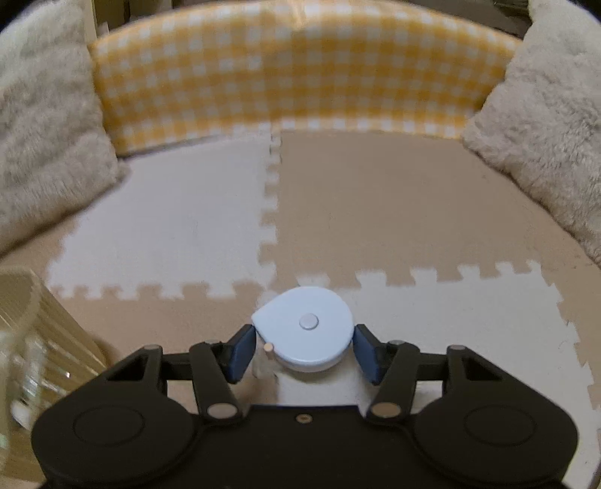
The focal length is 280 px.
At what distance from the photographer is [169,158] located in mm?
373

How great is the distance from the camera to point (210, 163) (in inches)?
13.82

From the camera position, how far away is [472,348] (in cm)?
17.5

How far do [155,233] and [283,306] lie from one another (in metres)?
0.197

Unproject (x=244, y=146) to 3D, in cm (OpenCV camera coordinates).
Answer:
(-9.0, -16.5, 37.5)

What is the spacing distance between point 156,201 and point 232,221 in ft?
0.388

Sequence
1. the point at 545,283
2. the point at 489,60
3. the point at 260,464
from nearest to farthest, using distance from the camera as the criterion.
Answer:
the point at 260,464
the point at 545,283
the point at 489,60

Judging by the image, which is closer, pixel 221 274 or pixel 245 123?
pixel 221 274

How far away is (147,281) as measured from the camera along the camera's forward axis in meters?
0.224

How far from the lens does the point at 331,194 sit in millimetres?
293

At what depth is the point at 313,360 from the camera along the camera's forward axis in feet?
0.421

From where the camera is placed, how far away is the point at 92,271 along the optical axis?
0.234 meters

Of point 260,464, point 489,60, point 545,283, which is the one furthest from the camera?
point 489,60

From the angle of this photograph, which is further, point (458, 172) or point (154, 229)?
point (458, 172)

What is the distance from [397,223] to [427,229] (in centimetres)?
3.1

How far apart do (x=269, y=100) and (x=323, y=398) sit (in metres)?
0.380

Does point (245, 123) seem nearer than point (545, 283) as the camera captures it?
No

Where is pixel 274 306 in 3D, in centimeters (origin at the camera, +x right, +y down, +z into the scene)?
(-1.7, 2.5, 14.9)

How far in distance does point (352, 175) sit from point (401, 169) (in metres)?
0.069

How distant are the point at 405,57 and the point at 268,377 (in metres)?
0.413

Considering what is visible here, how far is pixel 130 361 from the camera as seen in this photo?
0.074 m

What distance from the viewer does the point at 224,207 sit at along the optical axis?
0.287m

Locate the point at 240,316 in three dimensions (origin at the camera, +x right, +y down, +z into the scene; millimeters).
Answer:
(-49, 42, 201)
